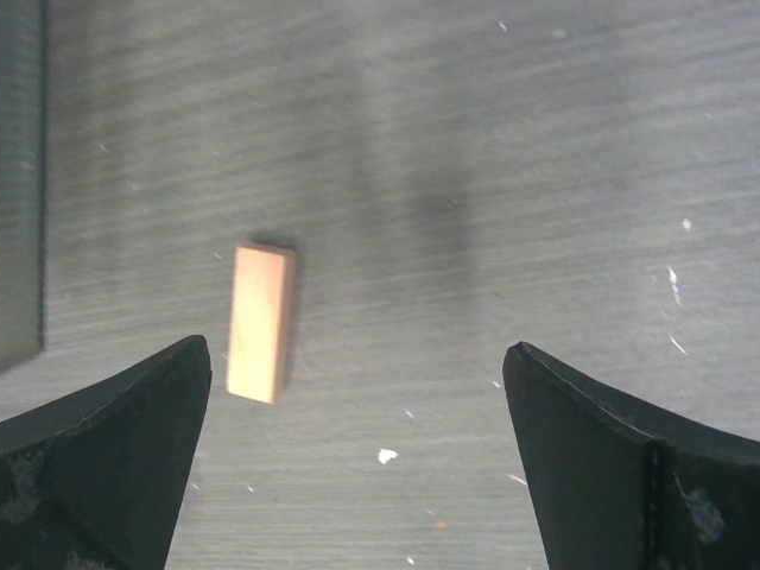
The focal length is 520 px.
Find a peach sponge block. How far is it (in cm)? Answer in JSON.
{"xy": [261, 324], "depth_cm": 24.1}
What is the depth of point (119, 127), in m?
0.249
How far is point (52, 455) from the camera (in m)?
0.075
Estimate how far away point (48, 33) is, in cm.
24.5
